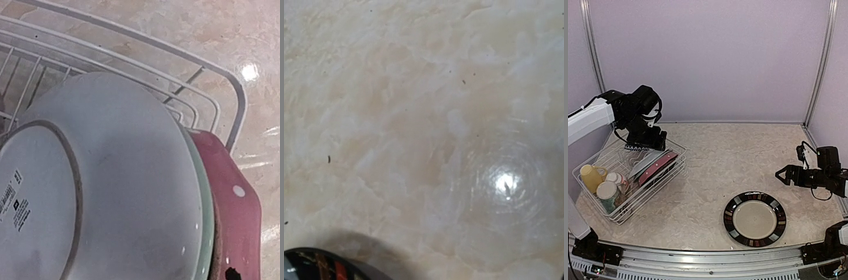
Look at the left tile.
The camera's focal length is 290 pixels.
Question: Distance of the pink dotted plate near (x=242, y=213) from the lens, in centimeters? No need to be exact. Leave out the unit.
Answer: 13

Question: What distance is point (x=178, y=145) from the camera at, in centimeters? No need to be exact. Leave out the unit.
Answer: 13

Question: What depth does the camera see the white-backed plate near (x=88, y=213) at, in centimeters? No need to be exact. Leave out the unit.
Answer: 13

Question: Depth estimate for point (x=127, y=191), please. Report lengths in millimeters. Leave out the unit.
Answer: 128

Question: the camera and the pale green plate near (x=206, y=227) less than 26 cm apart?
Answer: yes

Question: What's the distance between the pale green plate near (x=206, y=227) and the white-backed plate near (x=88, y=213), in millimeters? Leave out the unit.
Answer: 54

